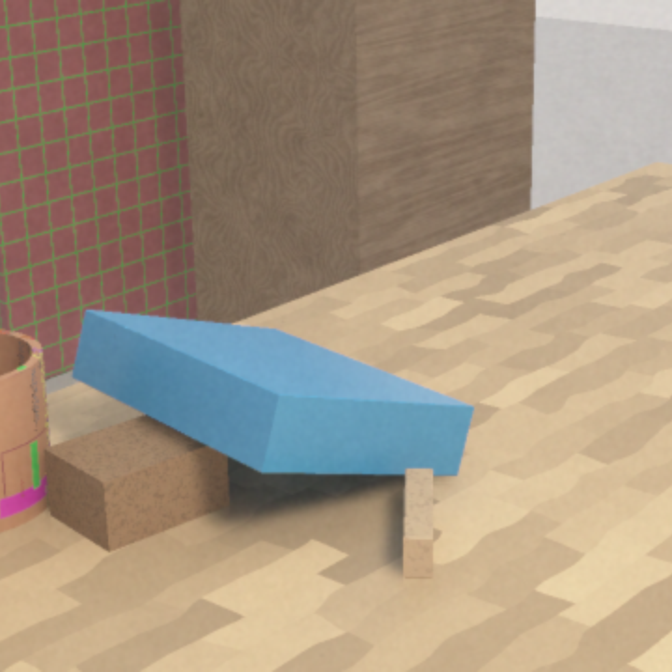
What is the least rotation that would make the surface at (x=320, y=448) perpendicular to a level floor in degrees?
0 degrees.

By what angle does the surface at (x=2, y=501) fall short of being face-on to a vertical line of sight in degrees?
88 degrees.

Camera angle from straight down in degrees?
70 degrees.

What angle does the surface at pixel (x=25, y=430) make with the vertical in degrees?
1 degree.

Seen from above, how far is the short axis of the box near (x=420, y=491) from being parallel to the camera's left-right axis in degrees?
4 degrees.

